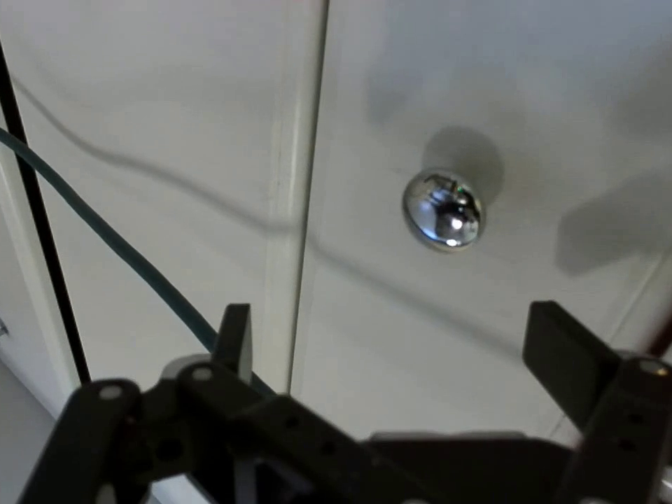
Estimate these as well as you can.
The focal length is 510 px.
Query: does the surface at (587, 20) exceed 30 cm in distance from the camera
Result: no
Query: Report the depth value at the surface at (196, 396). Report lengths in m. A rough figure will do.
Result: 0.10 m
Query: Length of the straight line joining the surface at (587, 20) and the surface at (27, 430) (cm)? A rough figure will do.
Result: 85 cm
